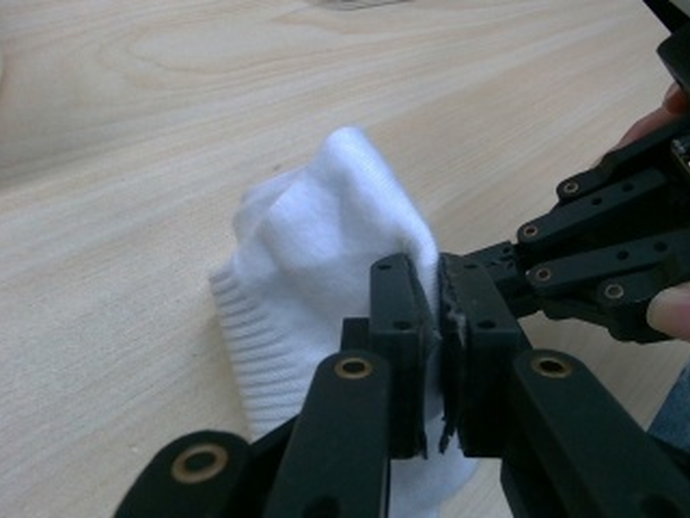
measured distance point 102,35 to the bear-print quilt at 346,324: No bear-print quilt visible
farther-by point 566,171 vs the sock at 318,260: 15.2 cm
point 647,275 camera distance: 12.5 cm
